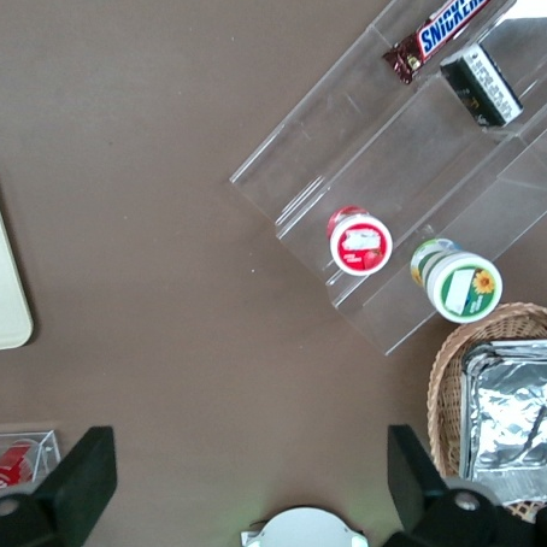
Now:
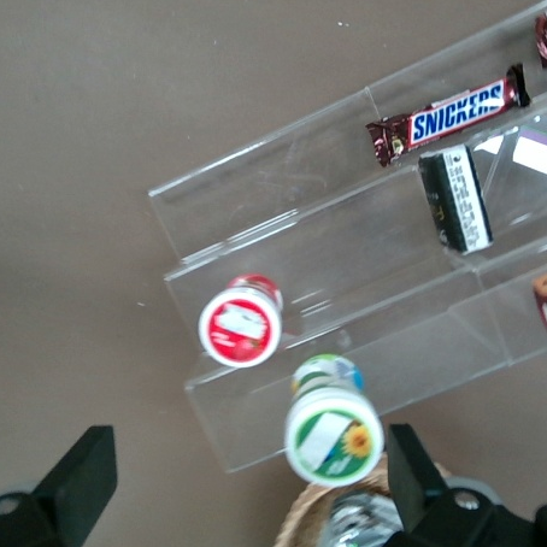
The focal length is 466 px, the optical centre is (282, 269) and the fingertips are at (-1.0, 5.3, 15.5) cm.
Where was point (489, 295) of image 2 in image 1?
[530, 151]
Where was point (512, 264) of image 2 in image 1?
[544, 119]
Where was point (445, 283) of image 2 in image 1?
[497, 154]
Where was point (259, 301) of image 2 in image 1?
[368, 220]
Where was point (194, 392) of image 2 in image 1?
[341, 306]
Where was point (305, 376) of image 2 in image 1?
[422, 260]
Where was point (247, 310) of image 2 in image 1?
[362, 230]
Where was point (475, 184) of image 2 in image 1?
[495, 70]
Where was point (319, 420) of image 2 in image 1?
[452, 278]
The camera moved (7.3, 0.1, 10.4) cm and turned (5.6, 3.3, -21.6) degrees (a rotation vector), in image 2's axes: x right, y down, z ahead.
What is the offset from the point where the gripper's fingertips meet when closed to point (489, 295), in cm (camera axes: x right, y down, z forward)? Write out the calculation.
Same point in image 1: (530, 151)
Lens distortion: small, but the parallax is too slight for a reliable depth
Estimated depth ~ 33.2 cm
Right of the camera ~ 14.9 cm
Down from the camera ~ 1.9 cm
From the fingertips = (right, down, depth) - fingertips = (14.9, 1.9, 33.2) - (-1.0, 5.3, 15.5) = (15.9, -3.4, 17.7) cm
If I closed now, would that point be between the fingertips? no
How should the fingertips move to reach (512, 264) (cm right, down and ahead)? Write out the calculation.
Same point in image 1: (544, 119)
Lens distortion: small, but the parallax is too slight for a reliable depth
Estimated depth ~ 32.6 cm
Right of the camera = (x - centre x) * depth / focal length = (512 - 282) * 32.6 / 466 = 16.1 cm
Down from the camera = (y - centre y) * depth / focal length = (264 - 269) * 32.6 / 466 = -0.3 cm
From the fingertips = (right, down, depth) - fingertips = (16.1, -0.3, 32.6) - (-1.0, 5.3, 15.5) = (17.1, -5.6, 17.1) cm
If I closed now, would that point be between the fingertips? no
